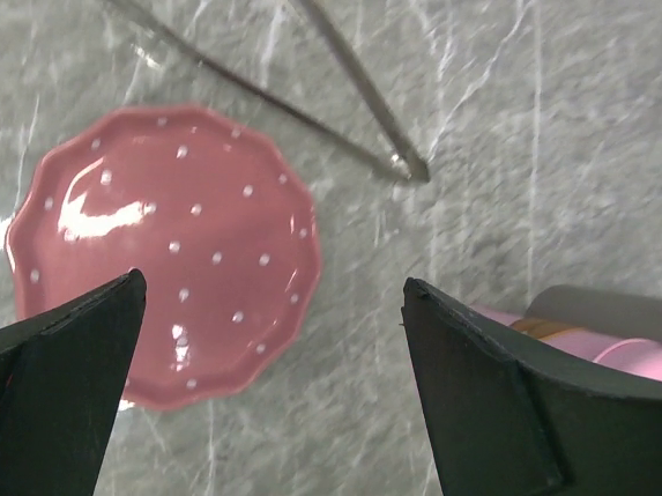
- Where does the plate @ (178, 193) sit laterally compared with the fingertips, in cm? Number only. Count left as positive.
= +7.2
- How much farther forward along the tool axis is the plate @ (178, 193) than the fingertips, in cm? Number only.
= 13.2
